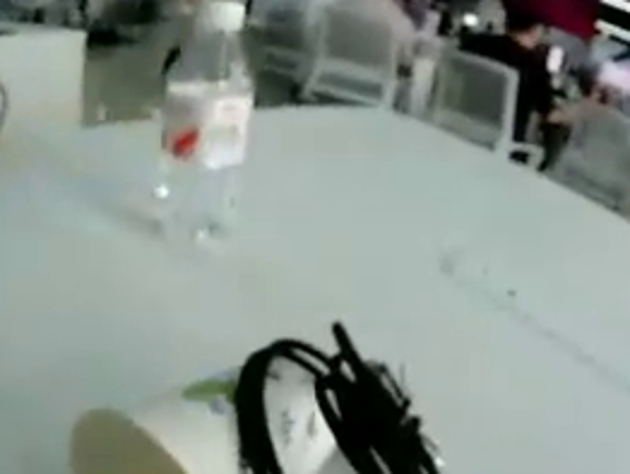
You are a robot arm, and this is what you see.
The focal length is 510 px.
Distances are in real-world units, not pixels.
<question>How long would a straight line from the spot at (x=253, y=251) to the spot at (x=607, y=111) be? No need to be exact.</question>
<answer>~109 inches</answer>
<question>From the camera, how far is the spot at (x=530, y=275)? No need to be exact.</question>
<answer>~18 inches</answer>
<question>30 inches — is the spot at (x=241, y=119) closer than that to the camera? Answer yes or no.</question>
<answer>Yes</answer>
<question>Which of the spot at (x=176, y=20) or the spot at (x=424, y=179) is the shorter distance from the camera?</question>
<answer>The spot at (x=424, y=179)</answer>
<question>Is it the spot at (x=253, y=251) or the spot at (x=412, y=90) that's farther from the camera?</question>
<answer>The spot at (x=412, y=90)</answer>
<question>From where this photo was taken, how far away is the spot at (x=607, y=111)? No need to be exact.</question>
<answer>~97 inches</answer>
